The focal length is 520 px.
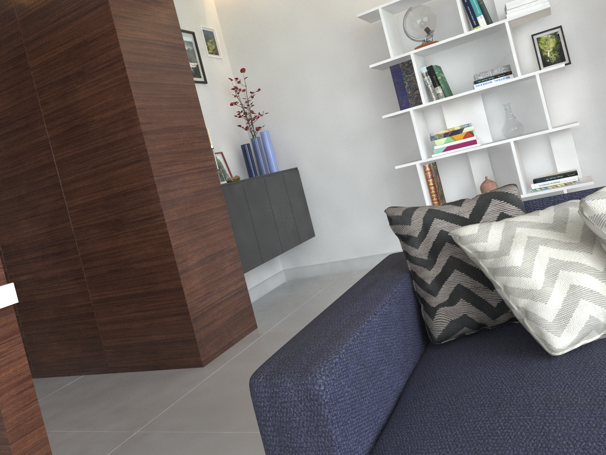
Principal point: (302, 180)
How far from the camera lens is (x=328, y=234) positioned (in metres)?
4.24

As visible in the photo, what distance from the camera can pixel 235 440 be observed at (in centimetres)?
185

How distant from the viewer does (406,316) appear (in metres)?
1.41

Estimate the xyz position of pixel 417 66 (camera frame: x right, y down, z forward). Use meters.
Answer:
(0.77, -0.77, 3.49)

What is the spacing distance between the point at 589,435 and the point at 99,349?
2830mm

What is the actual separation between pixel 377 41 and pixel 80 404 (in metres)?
2.99

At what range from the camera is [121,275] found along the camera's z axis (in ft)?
9.59

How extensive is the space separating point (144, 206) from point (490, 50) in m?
2.46

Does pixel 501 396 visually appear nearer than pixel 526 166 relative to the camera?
Yes

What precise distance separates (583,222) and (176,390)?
1977 mm

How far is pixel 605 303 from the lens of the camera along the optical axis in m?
1.17

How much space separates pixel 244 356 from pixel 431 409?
1807mm

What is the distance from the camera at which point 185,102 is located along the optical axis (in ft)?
10.2

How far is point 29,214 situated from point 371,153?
2.38m

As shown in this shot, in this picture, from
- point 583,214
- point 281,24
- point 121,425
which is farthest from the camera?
point 281,24

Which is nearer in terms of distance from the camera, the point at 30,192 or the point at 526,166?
the point at 30,192

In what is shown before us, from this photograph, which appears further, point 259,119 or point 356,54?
point 259,119

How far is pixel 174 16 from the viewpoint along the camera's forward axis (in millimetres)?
3184

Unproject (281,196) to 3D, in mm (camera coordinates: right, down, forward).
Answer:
(-162, 121, 3915)

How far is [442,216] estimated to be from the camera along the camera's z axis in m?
1.51

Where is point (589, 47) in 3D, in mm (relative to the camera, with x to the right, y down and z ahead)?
(1796, -837, 3275)

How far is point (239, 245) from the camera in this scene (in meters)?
3.32

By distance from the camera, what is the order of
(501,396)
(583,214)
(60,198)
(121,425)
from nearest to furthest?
(501,396) → (583,214) → (121,425) → (60,198)
